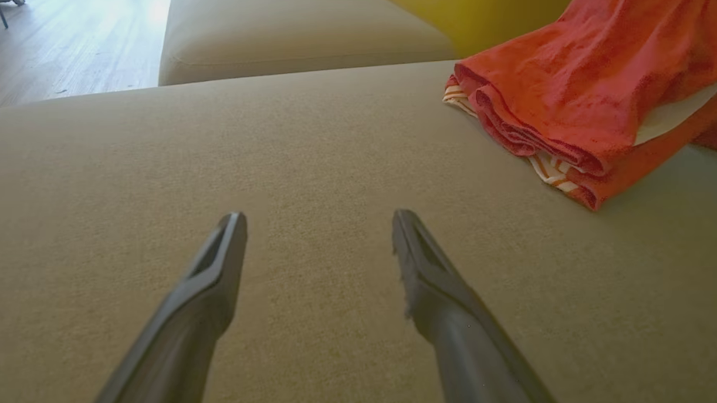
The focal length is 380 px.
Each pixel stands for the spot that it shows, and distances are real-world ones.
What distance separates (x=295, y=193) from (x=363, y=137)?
0.092m

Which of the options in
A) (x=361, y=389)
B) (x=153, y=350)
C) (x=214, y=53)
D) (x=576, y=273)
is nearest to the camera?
(x=153, y=350)

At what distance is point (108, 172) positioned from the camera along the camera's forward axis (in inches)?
10.41

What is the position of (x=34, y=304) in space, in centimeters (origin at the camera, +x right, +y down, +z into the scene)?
(-17.0, 5.5, 17.9)

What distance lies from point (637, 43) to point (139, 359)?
14.27 inches

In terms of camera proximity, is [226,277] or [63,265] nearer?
[226,277]

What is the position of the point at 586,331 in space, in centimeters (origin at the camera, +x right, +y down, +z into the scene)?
(12.2, 7.0, 21.6)

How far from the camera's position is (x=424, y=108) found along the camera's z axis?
14.93 inches

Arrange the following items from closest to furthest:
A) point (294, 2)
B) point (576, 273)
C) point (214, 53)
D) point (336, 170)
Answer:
1. point (576, 273)
2. point (336, 170)
3. point (214, 53)
4. point (294, 2)

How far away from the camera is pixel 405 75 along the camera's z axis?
1.491ft

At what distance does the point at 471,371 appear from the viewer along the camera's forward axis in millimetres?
66

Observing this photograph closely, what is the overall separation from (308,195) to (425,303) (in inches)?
7.38

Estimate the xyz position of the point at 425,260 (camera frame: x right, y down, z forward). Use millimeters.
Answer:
(15, 13, 87)

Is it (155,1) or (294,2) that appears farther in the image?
(155,1)

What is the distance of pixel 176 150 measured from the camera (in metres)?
0.291

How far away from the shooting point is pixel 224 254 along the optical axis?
8.3cm

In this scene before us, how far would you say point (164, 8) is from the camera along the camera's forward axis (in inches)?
85.19

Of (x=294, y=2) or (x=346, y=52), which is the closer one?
(x=346, y=52)

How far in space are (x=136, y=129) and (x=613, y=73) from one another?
15.23 inches

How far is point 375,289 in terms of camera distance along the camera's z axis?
0.702ft

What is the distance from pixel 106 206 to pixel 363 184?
178 mm

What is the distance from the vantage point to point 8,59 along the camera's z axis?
1.404m

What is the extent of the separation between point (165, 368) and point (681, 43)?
354 mm
